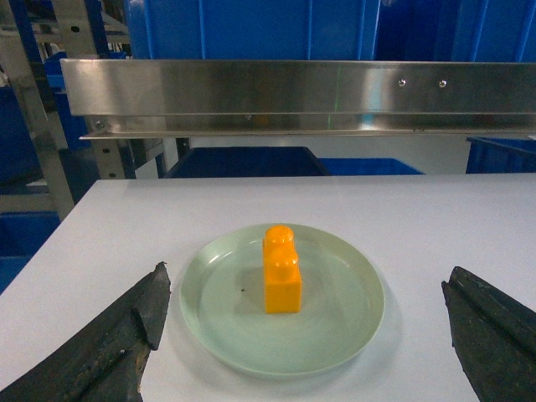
How wide is the yellow block from the gripper's point of view?
1) 2.3 inches
2) 1.1 inches
-> 2
Estimate how far from the lens the green plate is.
1) 6.9 inches
2) 4.3 inches
3) 17.5 inches
4) 11.0 inches
-> 4
Compute the real length of the yellow block.
1) 3.0 inches
2) 0.9 inches
3) 1.6 inches
4) 5.7 inches
-> 1
